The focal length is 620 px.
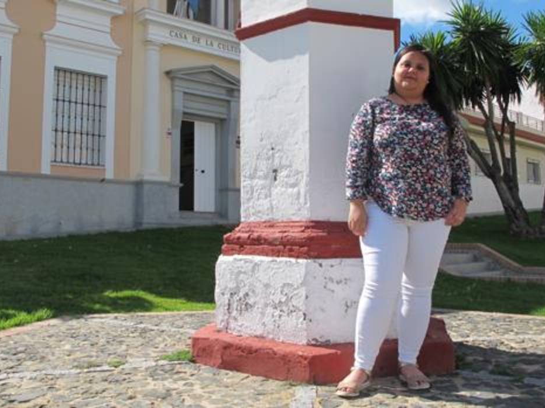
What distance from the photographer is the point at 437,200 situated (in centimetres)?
279

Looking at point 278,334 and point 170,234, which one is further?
point 170,234

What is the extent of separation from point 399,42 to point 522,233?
11.3 metres

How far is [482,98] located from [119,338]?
11.5 m

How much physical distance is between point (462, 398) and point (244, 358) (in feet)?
3.69

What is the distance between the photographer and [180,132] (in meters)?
13.6

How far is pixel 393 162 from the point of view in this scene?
9.18ft

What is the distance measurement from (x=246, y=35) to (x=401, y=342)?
6.56ft

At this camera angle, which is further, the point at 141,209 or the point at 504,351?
the point at 141,209

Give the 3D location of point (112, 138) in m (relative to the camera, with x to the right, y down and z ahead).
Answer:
(-3.17, -1.29, 12.22)

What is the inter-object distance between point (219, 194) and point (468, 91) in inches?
234

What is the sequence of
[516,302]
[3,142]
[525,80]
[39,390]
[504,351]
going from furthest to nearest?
1. [525,80]
2. [3,142]
3. [516,302]
4. [504,351]
5. [39,390]

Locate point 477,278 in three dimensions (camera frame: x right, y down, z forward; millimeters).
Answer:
(3101, 1126, 9257)

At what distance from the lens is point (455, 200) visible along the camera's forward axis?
114 inches

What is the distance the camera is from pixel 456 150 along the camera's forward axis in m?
2.95

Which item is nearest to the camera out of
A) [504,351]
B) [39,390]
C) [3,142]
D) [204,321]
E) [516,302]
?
[39,390]

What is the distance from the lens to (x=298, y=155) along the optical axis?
3.35m

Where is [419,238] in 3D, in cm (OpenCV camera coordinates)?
(67, 16, 280)

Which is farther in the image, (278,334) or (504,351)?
(504,351)

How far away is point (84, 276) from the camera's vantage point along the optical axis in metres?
7.92

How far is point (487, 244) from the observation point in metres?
12.4

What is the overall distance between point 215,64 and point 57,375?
36.9ft

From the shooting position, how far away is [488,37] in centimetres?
1271
